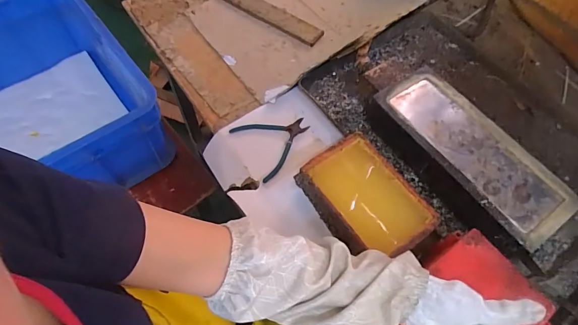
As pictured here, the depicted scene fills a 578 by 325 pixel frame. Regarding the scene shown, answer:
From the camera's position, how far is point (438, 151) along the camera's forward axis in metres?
0.584

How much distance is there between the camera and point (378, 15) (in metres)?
0.836

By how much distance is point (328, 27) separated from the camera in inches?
34.20

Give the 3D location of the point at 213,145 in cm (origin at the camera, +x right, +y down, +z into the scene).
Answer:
(-14.4, -3.3, 67.7)

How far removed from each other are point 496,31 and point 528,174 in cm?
45.1

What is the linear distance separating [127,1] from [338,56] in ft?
1.822

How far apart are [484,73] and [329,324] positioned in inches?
26.57

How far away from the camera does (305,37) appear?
0.840 meters

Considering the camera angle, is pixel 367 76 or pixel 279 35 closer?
pixel 367 76

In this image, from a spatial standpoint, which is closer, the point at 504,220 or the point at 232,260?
the point at 232,260

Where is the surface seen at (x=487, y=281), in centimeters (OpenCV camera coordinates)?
(25.8, 15.5, 46.3)

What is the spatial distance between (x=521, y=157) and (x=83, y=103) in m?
0.925

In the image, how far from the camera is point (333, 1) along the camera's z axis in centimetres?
90.9

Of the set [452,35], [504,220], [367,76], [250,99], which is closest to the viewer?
[504,220]

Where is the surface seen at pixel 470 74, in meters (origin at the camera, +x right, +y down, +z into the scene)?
(0.401, -0.195, 0.790)

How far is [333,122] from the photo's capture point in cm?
69.3

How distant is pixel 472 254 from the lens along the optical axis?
0.478 metres

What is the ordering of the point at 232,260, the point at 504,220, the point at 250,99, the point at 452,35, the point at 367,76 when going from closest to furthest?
the point at 232,260 → the point at 504,220 → the point at 367,76 → the point at 250,99 → the point at 452,35

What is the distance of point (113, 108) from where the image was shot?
0.856m

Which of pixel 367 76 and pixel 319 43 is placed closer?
pixel 367 76

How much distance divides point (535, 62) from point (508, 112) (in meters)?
0.187

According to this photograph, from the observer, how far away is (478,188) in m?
0.554

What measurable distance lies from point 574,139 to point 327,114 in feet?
1.657
